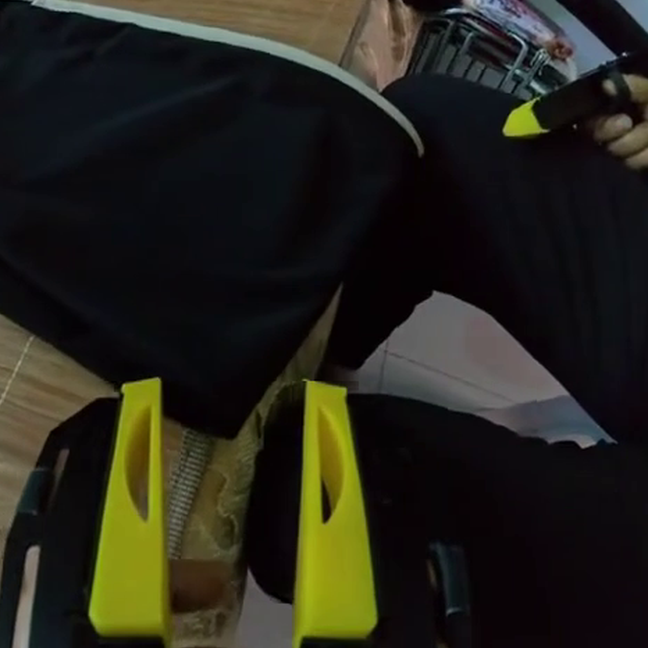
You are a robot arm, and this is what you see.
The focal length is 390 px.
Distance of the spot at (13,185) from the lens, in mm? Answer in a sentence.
The spot at (13,185) appears at a camera distance of 196 millimeters.

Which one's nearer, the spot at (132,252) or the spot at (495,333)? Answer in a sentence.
Of the spot at (132,252) and the spot at (495,333), the shallower in depth is the spot at (132,252).

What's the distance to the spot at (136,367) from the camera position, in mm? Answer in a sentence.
In this image, the depth of the spot at (136,367) is roughly 180 millimeters.

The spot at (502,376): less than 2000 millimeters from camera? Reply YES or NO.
YES

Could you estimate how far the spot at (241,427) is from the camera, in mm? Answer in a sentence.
The camera is separated from the spot at (241,427) by 190 millimeters.

